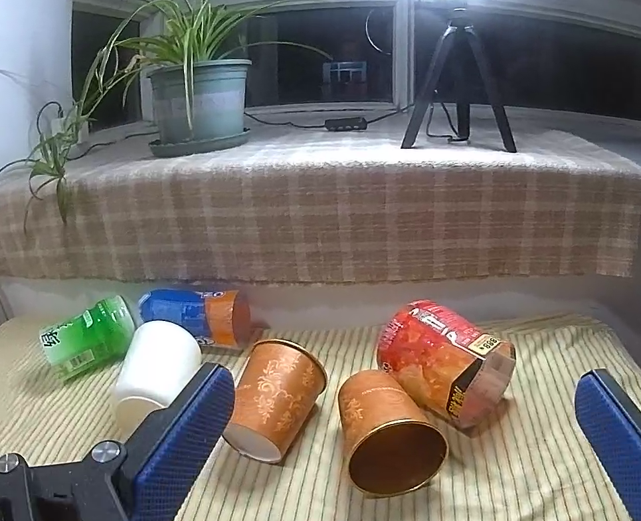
Input: When you look at this photo, can you tell me which of the two, the spot at pixel column 640, row 90 or the spot at pixel column 317, row 363, is positioned farther away from the camera that took it?
Output: The spot at pixel column 640, row 90, I'd say.
Input: Estimate the camera's range to the spot at pixel column 429, row 311.
Output: Somewhere near 13.0in.
Input: If I'm looking through this camera, how far away is the spot at pixel column 112, row 262?
Output: Looks like 18.5in.
Input: Can you tell how far the spot at pixel column 179, row 96 is from the camera?
Output: It's roughly 18.6in from the lens.
Input: In this picture, how far from the camera is the spot at pixel column 272, row 294?
Output: Approximately 18.1in.
Input: Does the spot at pixel column 84, row 179 sit beyond the 7in mark from the camera?
Output: Yes.
